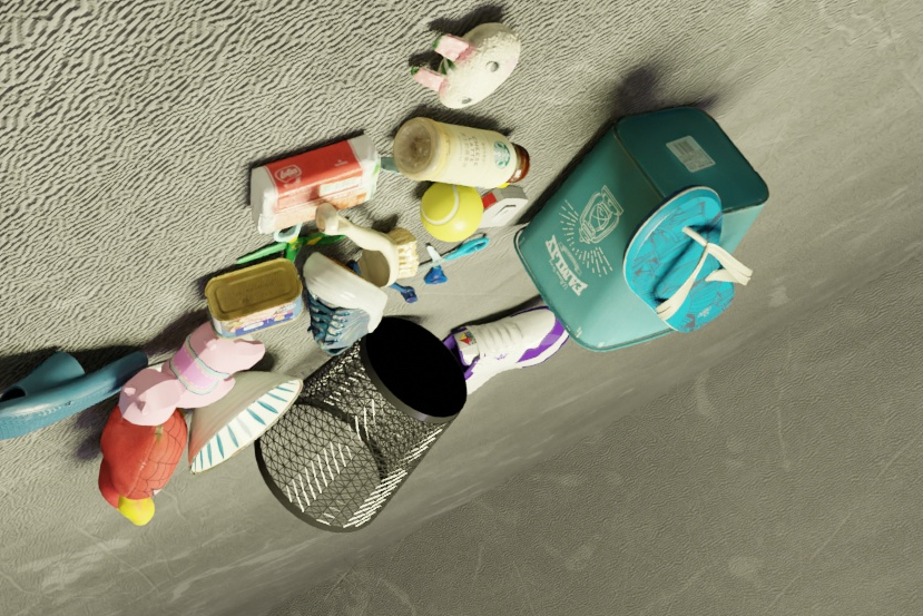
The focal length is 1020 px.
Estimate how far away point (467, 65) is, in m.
0.82
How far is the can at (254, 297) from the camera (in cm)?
105.0
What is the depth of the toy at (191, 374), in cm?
109.7
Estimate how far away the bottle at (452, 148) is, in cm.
97.1
